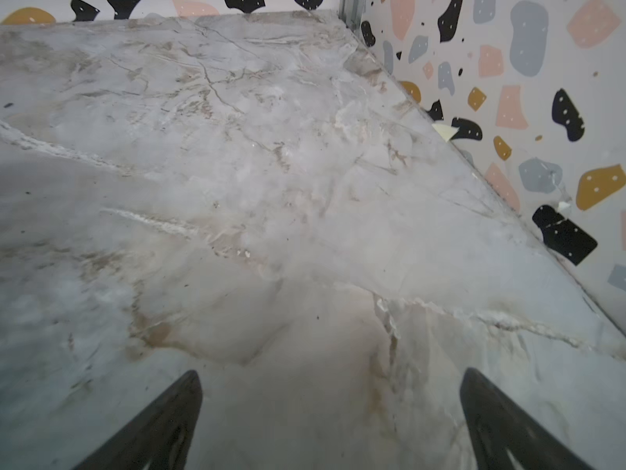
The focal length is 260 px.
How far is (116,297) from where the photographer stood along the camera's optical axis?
16.3cm

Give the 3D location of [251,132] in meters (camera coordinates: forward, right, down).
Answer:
(0.245, -0.055, -0.088)

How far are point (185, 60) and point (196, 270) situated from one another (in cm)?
24.6

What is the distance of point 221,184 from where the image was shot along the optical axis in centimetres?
21.2

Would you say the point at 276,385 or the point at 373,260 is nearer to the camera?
the point at 276,385

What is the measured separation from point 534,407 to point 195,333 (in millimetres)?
195

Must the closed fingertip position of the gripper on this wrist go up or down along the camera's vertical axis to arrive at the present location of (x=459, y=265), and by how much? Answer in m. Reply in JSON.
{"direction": "up", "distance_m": 0.028}

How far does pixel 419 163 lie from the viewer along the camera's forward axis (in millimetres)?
238

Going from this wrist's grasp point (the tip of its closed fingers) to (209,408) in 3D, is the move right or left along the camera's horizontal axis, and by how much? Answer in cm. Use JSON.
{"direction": "left", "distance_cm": 5.7}

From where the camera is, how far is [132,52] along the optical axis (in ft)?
0.98

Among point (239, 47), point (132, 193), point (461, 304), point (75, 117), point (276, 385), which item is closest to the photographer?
point (276, 385)

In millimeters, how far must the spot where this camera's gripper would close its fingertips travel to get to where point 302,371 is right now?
57

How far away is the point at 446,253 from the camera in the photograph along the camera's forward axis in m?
0.19

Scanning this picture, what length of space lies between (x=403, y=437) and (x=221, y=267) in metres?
0.14

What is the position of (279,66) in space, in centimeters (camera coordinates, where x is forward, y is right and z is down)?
(30.5, -3.7, -18.2)

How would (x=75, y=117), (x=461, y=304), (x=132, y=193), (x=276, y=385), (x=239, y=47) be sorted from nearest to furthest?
(x=276, y=385) < (x=461, y=304) < (x=132, y=193) < (x=75, y=117) < (x=239, y=47)

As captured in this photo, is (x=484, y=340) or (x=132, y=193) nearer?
(x=484, y=340)

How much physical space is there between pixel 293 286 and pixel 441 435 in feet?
0.36

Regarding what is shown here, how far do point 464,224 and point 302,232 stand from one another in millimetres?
130

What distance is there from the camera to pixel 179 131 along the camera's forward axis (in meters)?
0.24

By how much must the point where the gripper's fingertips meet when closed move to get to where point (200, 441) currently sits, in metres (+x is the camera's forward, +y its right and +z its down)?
(0.035, -0.059, 0.042)

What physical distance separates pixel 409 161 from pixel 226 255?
0.17 meters

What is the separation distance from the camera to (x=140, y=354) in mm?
148

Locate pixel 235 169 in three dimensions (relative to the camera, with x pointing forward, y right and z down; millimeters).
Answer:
(220, -63, -51)

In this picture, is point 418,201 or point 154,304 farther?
point 418,201

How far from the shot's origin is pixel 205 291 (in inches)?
6.58

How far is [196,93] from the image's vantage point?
0.27 m
